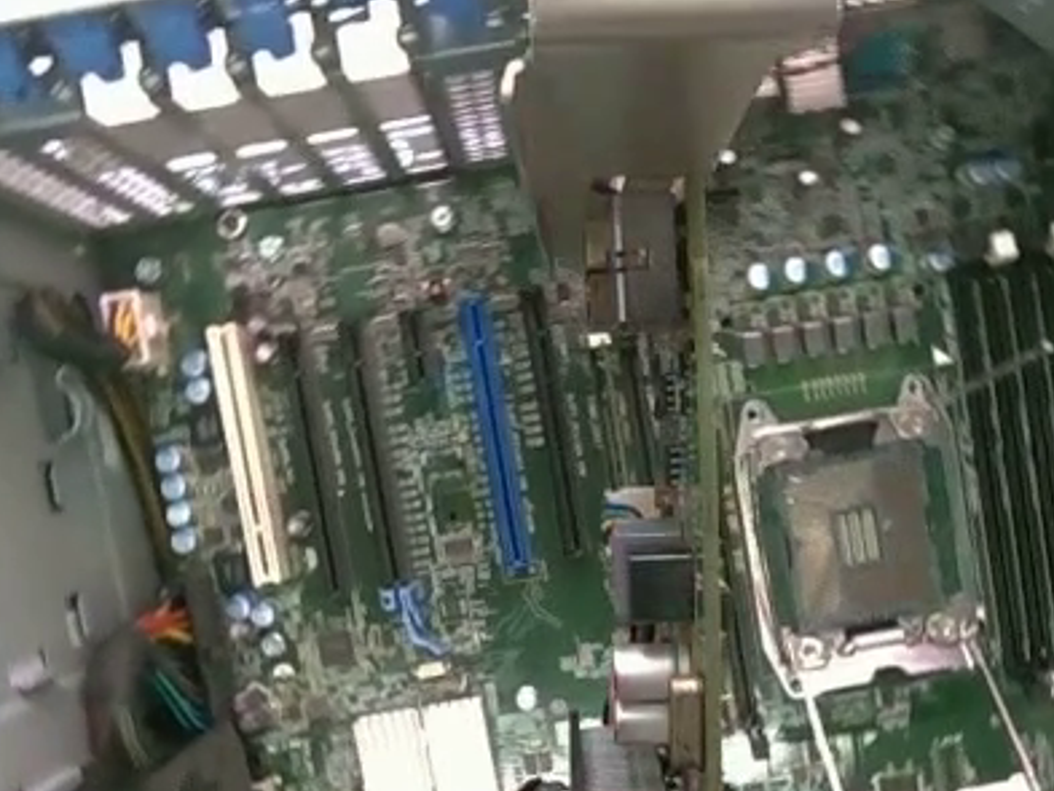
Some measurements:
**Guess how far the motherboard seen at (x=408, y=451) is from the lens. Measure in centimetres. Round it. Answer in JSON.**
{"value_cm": 36}

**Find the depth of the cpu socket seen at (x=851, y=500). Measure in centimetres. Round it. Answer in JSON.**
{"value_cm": 36}

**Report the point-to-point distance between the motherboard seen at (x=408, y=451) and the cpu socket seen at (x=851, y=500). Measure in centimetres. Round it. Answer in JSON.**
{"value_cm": 15}

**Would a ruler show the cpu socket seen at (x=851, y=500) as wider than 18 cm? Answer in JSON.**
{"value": false}

